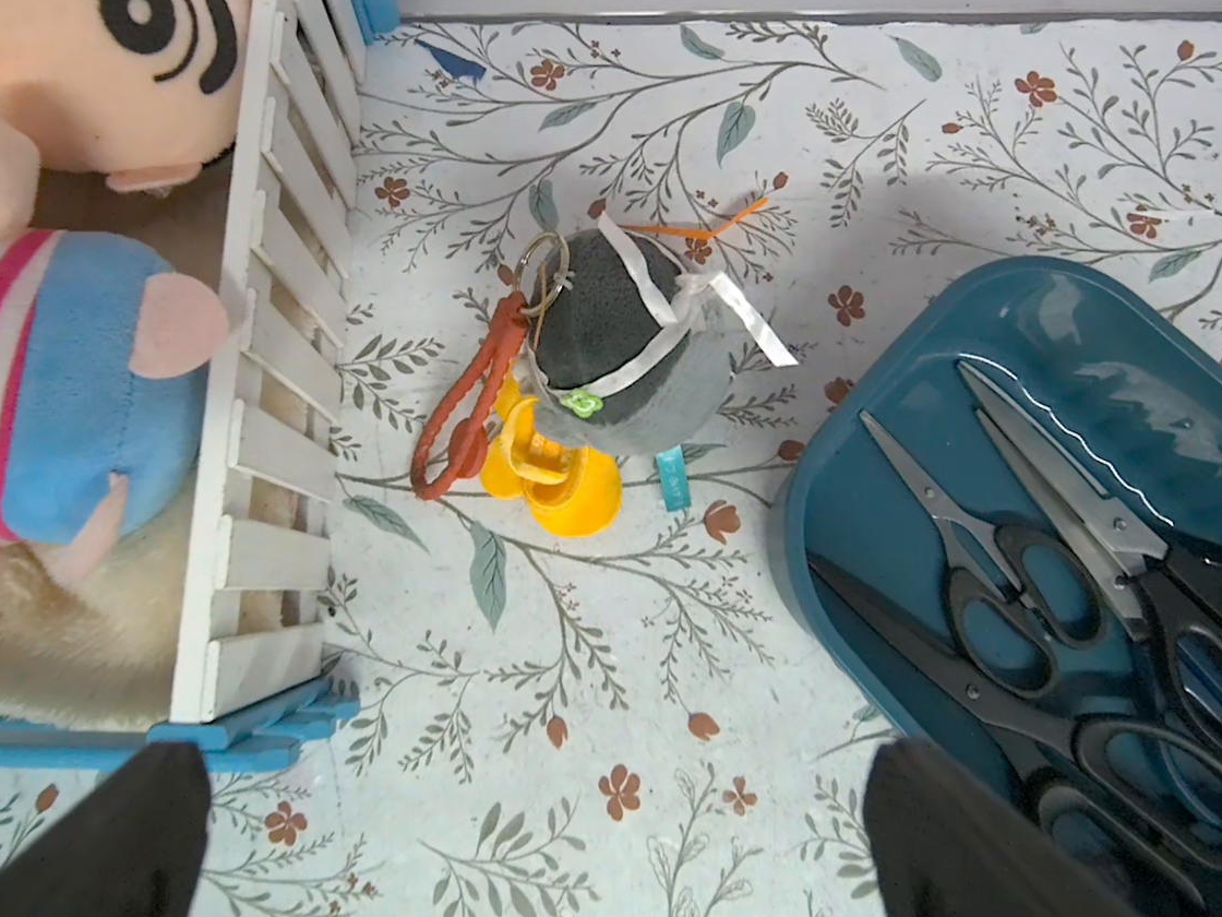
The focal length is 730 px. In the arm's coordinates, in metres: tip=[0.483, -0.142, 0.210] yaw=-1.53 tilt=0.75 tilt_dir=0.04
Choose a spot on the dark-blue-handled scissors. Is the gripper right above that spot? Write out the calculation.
Dark-blue-handled scissors: at (1017, 604)
Spot straight below the gripper: (557, 653)
Gap right in the picture ~ 0.178 m
Gap up in the picture ~ 0.016 m
Picture right, in the arm's axes = (cos(yaw), sin(yaw)) = (cos(-1.53), sin(-1.53)) = (0.041, -0.999)
Picture up, in the arm's axes = (-sin(yaw), cos(yaw)) = (0.999, 0.041)
Move = gap right * picture right + gap up * picture up = 0.178 * (0.041, -0.999) + 0.016 * (0.999, 0.041) = (0.023, -0.177) m
Target = tip + move = (0.483, -0.142) + (0.023, -0.177) = (0.506, -0.319) m
Length of the move = sqrt(0.023**2 + (-0.177)**2) = 0.178 m
Lined up (within 0.02 m)? 0.178 >= 0.02, so no
